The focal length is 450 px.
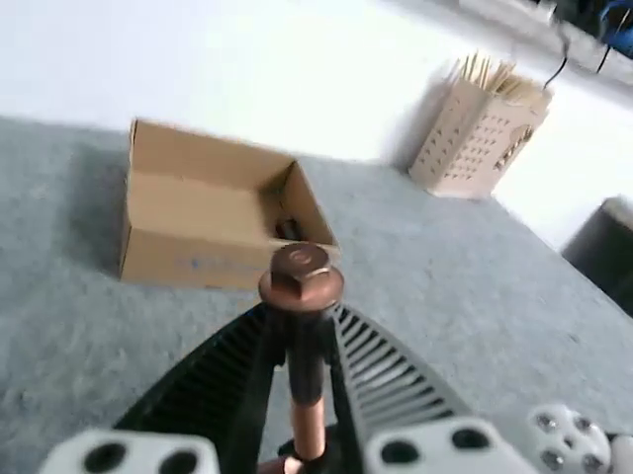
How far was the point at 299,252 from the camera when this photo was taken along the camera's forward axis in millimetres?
113

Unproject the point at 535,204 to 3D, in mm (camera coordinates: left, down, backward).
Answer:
(-453, -64, -928)

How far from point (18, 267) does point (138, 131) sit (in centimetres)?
15.7

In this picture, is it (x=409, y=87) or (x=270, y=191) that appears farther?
(x=409, y=87)

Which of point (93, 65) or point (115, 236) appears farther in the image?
point (93, 65)

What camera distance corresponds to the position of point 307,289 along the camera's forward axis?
107 millimetres

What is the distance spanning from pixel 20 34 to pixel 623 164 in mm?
1110

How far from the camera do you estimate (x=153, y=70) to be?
0.448 m

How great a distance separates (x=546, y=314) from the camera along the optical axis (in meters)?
0.501

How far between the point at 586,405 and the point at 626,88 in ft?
2.176

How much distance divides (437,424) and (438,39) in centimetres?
59.7

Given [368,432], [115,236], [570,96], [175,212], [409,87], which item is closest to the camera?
[368,432]

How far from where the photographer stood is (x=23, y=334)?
249mm

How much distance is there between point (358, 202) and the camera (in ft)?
1.793

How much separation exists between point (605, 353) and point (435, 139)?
1.148ft

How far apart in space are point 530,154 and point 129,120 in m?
0.672

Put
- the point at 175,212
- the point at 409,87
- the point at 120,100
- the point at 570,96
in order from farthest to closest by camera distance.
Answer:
the point at 570,96 → the point at 409,87 → the point at 120,100 → the point at 175,212

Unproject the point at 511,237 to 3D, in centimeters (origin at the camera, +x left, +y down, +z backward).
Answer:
(-28.1, 0.3, -64.6)

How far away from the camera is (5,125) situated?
39.8 centimetres

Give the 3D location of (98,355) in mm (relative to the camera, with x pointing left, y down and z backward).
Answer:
(125, 69, -256)

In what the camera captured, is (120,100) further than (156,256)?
Yes

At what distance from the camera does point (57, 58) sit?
1.322 ft

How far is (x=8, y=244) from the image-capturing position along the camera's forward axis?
0.295 metres
